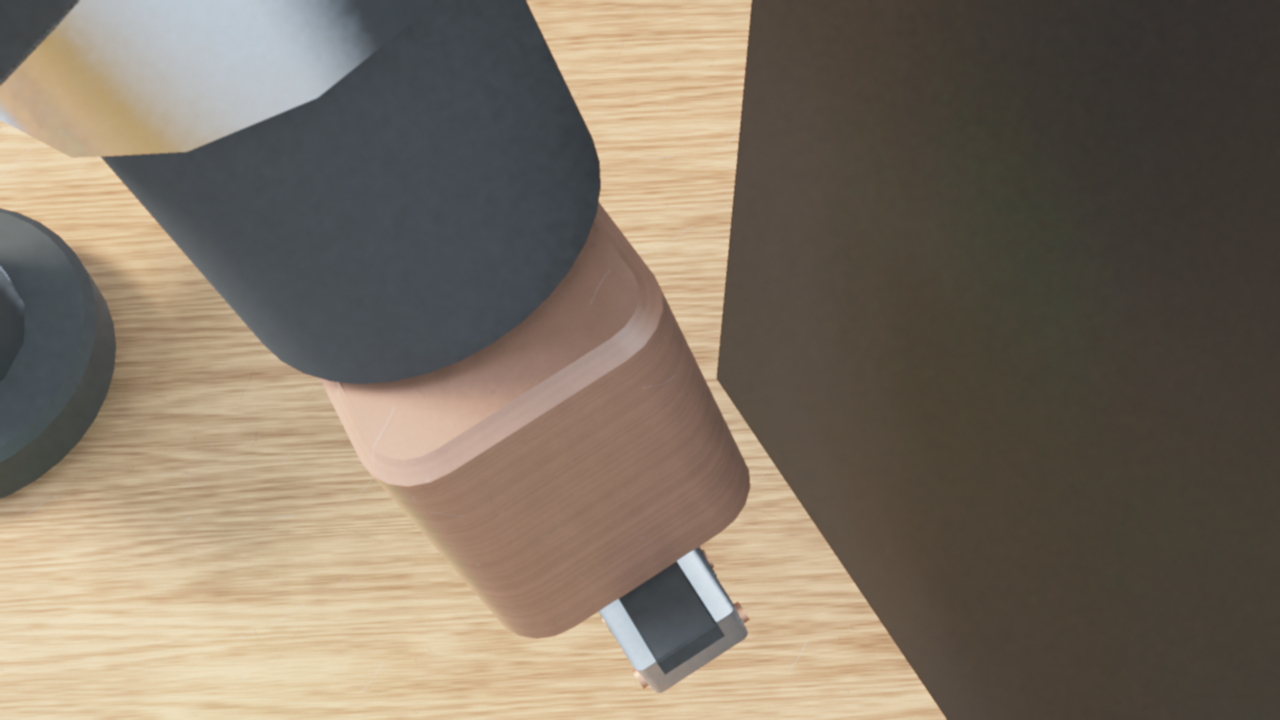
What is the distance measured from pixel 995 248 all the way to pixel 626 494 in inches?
3.59

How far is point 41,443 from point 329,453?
117 mm

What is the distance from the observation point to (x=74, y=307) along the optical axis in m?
0.66

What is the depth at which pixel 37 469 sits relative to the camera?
65.0 centimetres

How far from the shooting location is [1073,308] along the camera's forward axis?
283 mm

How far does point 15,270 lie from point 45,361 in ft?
0.16

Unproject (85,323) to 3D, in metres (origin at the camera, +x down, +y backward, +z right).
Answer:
(-0.015, -0.653, -0.235)

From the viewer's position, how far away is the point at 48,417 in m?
0.64

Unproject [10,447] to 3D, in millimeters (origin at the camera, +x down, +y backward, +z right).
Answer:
(36, -629, -257)

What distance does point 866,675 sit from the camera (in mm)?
620

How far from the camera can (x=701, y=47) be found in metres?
0.76

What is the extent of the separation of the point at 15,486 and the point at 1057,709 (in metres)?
0.45

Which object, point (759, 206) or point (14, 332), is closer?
point (759, 206)

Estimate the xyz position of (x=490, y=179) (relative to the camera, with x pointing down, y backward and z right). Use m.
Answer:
(-0.026, -0.223, -0.022)

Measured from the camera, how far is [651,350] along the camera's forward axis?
24.3 centimetres

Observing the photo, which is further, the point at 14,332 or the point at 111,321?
the point at 111,321

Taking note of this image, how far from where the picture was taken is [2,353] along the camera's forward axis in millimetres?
635

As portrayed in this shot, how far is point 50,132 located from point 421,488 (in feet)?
0.26

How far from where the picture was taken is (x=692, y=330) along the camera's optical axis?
2.262 ft

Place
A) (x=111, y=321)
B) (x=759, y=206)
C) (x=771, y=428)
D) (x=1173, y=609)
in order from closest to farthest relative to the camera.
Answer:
1. (x=1173, y=609)
2. (x=759, y=206)
3. (x=771, y=428)
4. (x=111, y=321)

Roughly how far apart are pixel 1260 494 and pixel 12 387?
1.734ft

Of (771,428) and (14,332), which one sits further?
(14,332)

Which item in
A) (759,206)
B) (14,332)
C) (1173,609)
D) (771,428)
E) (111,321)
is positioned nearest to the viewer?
(1173,609)
